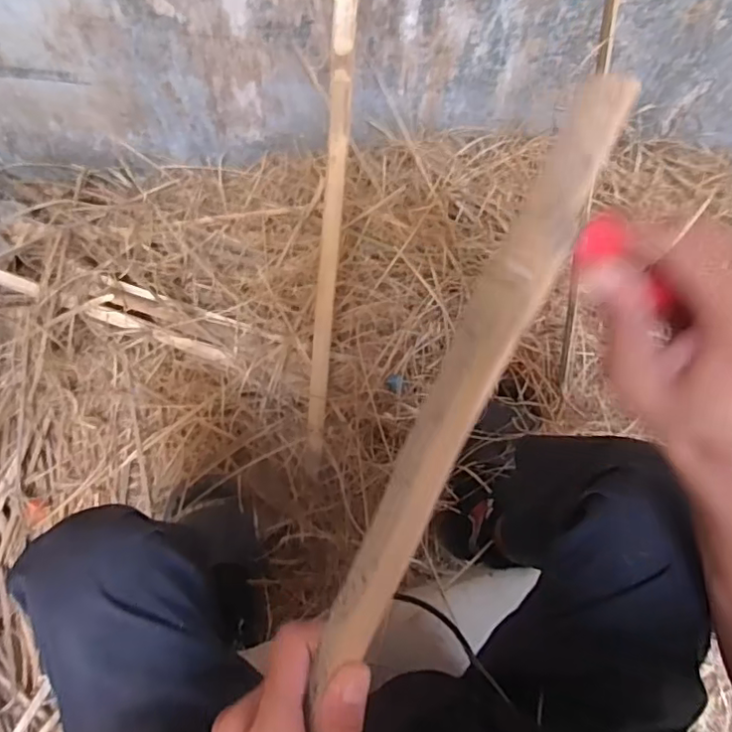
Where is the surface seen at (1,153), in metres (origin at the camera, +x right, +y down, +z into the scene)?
(-0.722, -0.421, 1.077)

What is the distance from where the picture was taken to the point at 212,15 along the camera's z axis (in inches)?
29.83

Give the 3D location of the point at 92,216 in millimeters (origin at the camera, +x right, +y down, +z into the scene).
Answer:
(-508, -280, 1026)

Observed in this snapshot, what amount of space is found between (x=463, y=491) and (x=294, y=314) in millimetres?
364

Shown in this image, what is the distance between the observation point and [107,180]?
3.744 feet

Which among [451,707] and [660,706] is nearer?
[660,706]

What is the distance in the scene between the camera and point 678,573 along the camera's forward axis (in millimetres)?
413

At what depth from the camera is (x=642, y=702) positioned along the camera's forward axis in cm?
45.4

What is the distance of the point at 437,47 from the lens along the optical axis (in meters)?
0.775

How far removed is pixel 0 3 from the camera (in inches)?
30.00

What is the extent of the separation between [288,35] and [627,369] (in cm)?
72.7

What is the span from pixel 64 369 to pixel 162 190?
14.61 inches

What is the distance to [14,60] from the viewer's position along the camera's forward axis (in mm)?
852

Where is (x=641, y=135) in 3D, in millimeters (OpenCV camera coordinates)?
(420, -356, 874)

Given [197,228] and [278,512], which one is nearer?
[278,512]

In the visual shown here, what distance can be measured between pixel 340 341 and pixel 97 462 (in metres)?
0.453

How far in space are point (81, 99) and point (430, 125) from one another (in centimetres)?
59.1

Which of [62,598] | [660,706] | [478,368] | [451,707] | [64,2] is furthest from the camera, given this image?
[64,2]

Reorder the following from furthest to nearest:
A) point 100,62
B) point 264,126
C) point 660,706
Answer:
point 264,126 > point 100,62 > point 660,706

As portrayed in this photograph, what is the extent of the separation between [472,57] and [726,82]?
35.5 centimetres

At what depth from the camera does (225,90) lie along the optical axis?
0.889 metres

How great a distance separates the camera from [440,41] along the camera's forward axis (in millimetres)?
764

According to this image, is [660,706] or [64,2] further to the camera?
[64,2]
